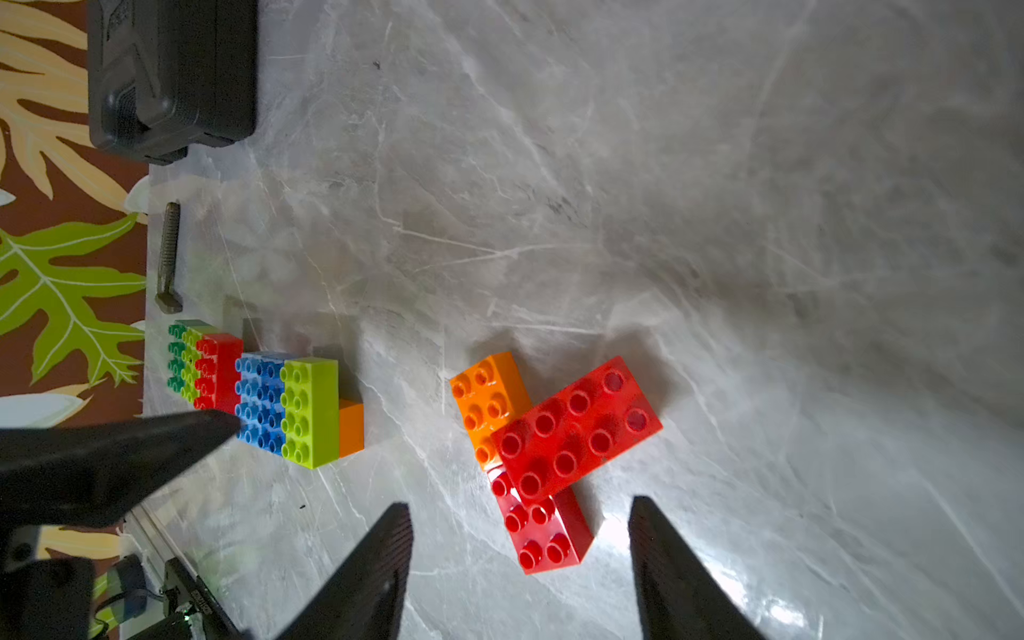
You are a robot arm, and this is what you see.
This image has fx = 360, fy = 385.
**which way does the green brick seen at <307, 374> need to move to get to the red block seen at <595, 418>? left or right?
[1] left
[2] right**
[2]

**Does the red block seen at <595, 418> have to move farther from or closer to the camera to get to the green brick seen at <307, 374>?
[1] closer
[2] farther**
[2]

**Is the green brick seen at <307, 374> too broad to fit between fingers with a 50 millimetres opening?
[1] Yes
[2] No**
[2]

